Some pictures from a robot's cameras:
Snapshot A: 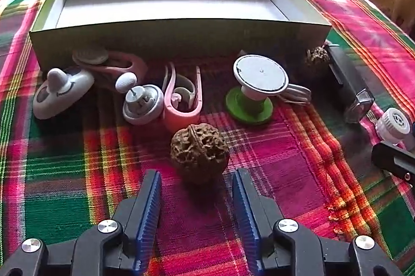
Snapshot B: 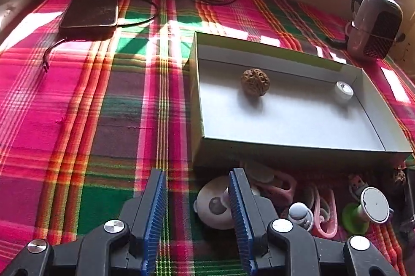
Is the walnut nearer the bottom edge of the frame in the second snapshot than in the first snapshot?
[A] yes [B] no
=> [B] no
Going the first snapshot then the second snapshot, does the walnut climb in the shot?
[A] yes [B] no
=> [A] yes
